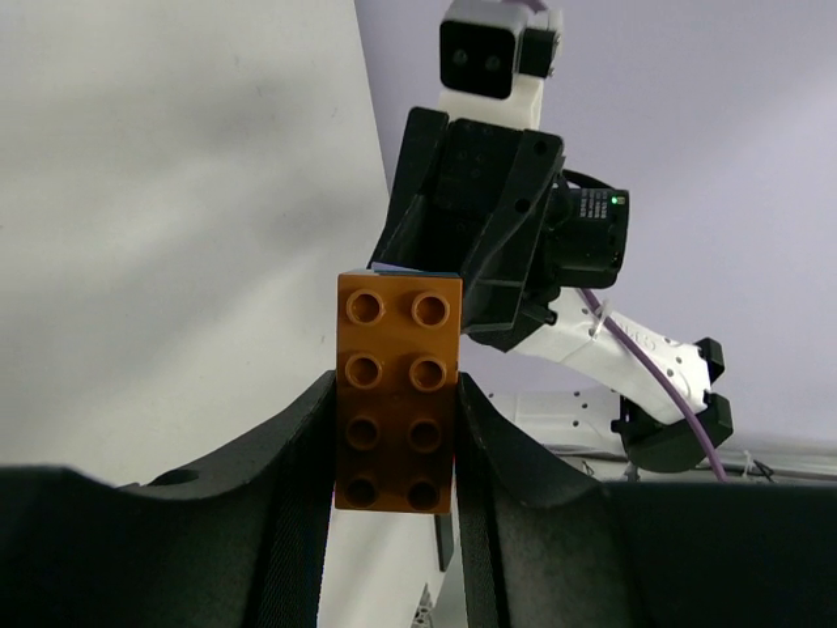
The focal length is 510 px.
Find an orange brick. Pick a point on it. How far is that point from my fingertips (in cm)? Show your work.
Where the fingertips would meet: pixel (396, 378), depth ≈ 14.9 cm
Orange brick: pixel (399, 321), depth ≈ 12.5 cm
Forward = object depth - fingertip depth = 12.5 - 14.9 = -2.4 cm
Right of the fingertips ≈ 0.2 cm
Down from the fingertips ≈ -1.7 cm
Distance = √(forward² + right² + down²) = √((-2.4)² + 0.2² + (-1.7)²) = 2.9 cm
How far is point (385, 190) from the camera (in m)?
0.799
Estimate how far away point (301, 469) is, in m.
0.092
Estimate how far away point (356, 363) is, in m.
0.126
